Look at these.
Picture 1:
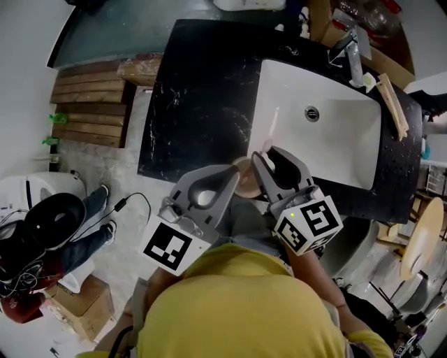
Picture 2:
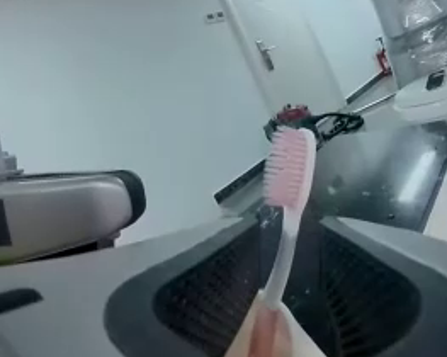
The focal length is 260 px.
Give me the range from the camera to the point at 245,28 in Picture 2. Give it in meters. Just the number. 2.28
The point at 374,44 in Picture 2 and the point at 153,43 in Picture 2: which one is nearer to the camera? point at 153,43 in Picture 2
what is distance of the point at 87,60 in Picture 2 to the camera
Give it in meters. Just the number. 1.77
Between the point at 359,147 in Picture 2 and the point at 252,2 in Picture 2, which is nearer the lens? point at 359,147 in Picture 2
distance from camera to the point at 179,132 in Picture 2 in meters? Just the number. 2.12
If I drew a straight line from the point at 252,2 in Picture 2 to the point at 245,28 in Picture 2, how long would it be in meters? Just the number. 0.35
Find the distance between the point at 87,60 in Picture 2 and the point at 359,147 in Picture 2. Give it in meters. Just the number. 2.02
